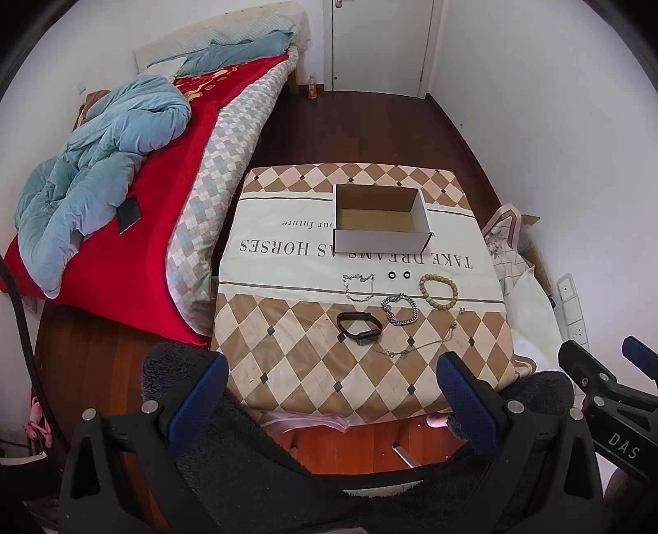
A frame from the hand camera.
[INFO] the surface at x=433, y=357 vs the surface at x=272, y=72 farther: surface at x=272, y=72
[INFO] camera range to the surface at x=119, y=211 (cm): 49.0
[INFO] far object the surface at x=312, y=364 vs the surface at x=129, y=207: surface at x=129, y=207
